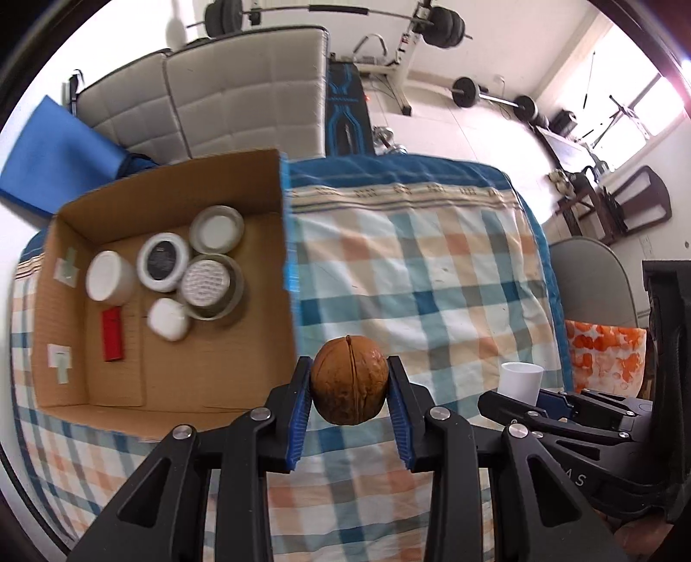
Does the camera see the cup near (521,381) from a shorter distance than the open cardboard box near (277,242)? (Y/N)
Y
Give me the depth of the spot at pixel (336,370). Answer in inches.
I'd say 3.8 in.
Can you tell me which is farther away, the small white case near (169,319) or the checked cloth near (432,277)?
Probably the checked cloth.
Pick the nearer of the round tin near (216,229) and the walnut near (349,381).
The walnut, I think.
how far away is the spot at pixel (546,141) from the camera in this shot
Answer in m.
1.552 m or so.
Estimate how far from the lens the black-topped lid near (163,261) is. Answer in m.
Roughly 0.245 m.
